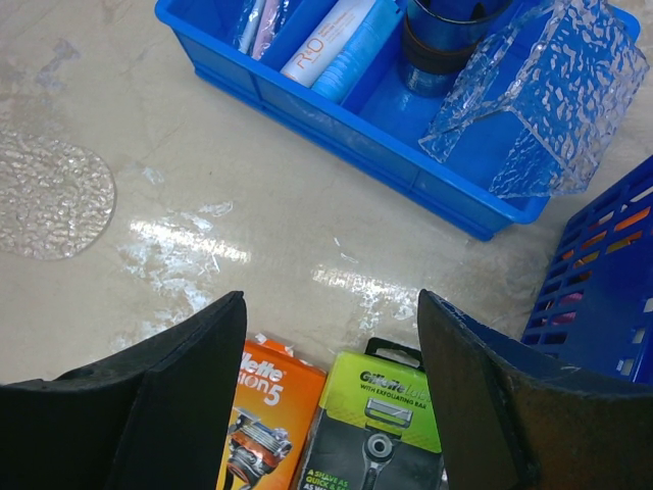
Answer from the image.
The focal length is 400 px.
Which way is the blue bin at [374, 130] from the gripper, left or right?
Right.
Tell me how far the end effector's fingertips are from the white toothpaste tube at [343, 19].
0.337 metres.
Tell me how much farther the gripper must advance to line up with the blue bin at [374, 130].
0.178 metres.
